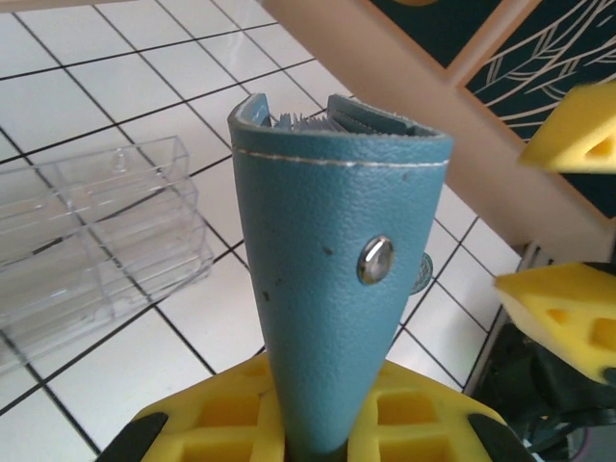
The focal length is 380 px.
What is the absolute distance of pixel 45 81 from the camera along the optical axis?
427 mm

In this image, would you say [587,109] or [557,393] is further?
[557,393]

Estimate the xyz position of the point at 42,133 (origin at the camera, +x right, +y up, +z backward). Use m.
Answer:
(-0.275, 0.104, -0.393)

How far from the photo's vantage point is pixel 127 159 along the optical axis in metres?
0.419

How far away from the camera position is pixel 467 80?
61.8 cm

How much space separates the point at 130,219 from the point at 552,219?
0.647 metres

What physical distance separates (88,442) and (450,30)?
695 mm

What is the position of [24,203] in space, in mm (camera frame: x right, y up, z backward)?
(-261, 28, -349)

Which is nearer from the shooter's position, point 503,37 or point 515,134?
point 503,37

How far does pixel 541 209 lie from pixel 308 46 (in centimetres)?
51.7

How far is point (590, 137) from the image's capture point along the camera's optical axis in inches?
3.97

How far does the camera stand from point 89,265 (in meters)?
0.346

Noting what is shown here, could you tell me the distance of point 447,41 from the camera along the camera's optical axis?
0.610 meters

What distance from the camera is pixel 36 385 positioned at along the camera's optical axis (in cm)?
28.6

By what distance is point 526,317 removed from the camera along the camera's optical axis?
12.3cm

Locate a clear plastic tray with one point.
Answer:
[96,231]

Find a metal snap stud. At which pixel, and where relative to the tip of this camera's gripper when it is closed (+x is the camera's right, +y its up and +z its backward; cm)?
[375, 260], offset (0.7, 3.1, 4.6)

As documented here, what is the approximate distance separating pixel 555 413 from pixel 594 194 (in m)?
0.369

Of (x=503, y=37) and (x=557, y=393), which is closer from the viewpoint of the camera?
(x=557, y=393)
